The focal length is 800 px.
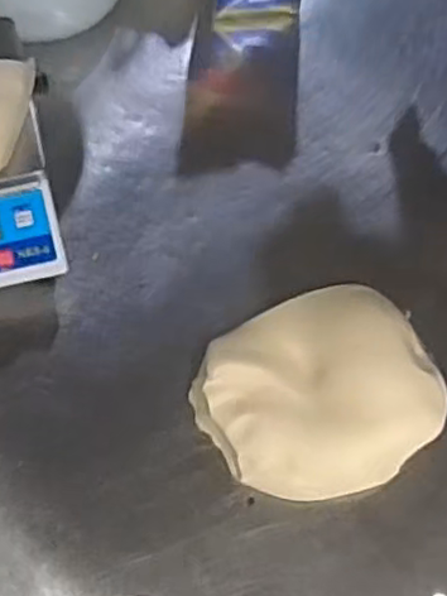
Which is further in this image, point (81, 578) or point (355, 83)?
point (355, 83)

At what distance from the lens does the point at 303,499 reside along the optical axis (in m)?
0.630

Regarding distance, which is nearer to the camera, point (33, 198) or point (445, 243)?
point (33, 198)

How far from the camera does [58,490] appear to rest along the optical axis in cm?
64.3

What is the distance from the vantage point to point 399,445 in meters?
0.639

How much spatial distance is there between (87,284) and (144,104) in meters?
0.211

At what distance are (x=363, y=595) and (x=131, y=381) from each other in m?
0.259

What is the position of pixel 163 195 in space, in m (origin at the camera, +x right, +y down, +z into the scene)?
(-0.058, -0.098, 0.776)

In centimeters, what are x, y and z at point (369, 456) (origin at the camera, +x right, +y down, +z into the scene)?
(11.5, 12.6, 63.7)

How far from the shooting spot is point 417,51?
2.860 feet

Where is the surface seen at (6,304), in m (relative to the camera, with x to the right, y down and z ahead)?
(-0.192, 0.006, 0.697)

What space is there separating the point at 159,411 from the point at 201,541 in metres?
0.118

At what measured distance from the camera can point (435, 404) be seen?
644 mm

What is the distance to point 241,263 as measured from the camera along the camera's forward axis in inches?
28.87

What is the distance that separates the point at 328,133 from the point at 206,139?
11.9cm

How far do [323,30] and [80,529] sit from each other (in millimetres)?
570

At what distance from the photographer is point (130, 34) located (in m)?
0.861

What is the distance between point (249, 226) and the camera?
75.2 cm

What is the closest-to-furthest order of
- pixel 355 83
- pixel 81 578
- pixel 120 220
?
pixel 81 578 → pixel 120 220 → pixel 355 83

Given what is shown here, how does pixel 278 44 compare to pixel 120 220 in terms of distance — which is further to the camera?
pixel 278 44

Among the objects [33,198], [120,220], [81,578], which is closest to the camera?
[81,578]

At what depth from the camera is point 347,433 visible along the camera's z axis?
0.637 metres

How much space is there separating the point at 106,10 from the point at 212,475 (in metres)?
0.517
